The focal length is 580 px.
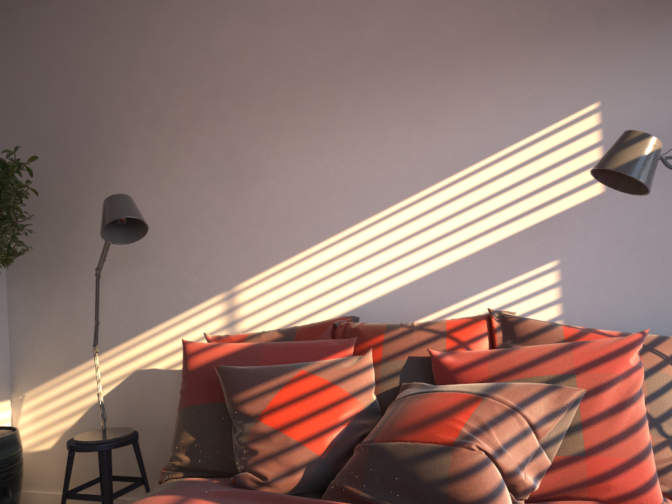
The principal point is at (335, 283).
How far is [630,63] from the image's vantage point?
237cm

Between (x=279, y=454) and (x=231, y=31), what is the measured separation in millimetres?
2171

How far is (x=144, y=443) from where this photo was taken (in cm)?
315

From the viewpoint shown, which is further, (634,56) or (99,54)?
(99,54)

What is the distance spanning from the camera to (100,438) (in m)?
2.80

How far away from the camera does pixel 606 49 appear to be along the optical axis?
2398 mm

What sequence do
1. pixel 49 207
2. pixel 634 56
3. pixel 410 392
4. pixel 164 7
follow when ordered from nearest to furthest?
1. pixel 410 392
2. pixel 634 56
3. pixel 164 7
4. pixel 49 207

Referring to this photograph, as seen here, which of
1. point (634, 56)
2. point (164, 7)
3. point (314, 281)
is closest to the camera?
point (634, 56)

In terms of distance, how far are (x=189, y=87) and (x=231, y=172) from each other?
0.53m

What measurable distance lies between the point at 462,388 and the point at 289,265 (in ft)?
4.28

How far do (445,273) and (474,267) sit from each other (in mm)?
130

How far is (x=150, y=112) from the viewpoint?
3.13 meters

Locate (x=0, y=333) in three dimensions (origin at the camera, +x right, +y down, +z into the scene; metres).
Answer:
(-1.97, 0.29, 3.42)

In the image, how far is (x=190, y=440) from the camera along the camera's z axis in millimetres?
2162

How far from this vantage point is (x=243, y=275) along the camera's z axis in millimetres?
2949

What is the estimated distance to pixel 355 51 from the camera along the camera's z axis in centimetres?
275

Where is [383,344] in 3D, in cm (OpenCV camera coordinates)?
(19, 25, 236)

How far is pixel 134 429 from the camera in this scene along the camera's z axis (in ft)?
10.4

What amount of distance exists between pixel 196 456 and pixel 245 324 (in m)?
0.93

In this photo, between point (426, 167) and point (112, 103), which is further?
point (112, 103)

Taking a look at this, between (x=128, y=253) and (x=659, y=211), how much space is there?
2582mm

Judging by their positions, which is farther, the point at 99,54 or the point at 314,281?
the point at 99,54

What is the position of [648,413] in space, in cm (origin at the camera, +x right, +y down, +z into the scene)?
(104, 43, 193)
